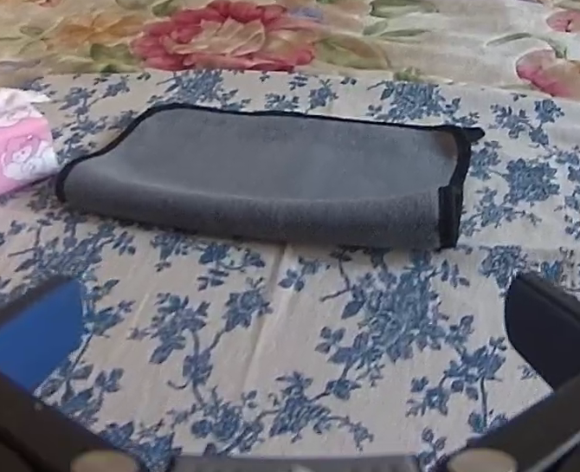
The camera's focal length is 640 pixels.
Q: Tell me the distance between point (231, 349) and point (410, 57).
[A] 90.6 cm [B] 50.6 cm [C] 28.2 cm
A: B
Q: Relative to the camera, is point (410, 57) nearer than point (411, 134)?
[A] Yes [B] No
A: B
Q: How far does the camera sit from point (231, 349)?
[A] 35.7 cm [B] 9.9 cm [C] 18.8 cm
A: A
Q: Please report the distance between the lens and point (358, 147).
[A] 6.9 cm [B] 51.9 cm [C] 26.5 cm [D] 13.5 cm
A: B
